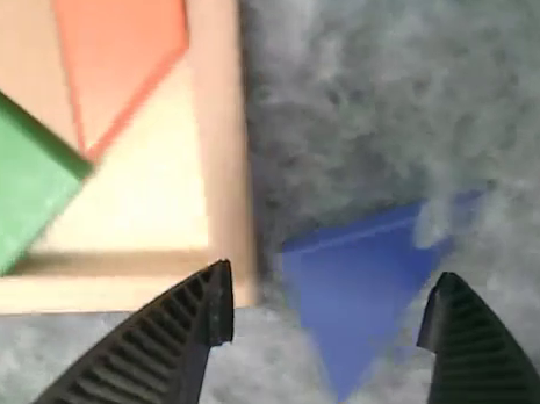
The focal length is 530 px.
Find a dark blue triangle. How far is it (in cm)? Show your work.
Position in the image: (362, 285)
Edge pixels: (303, 327), (440, 261)
Span in pixels = √((440 - 303)² + (327 - 261)²) = 152 px
Actual span ≈ 3.7 cm
Depth = focal length × actual span / span in pixels = 530 × 3.7 / 152 = 12.9 cm
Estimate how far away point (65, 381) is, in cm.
8.7
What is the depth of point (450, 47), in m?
0.115
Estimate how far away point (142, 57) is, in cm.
11.0
